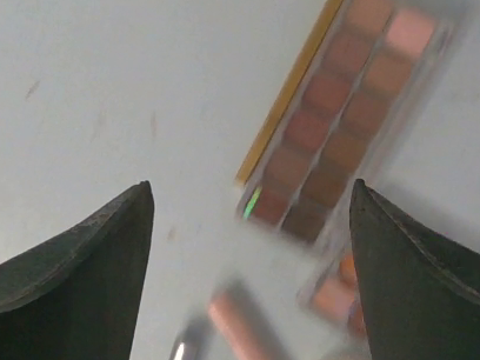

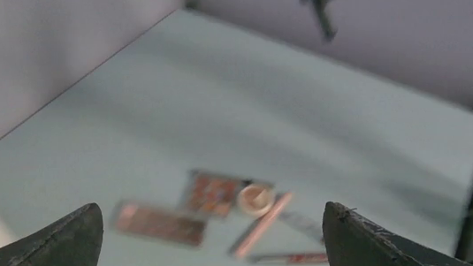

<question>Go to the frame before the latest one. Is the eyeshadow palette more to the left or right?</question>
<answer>Right</answer>
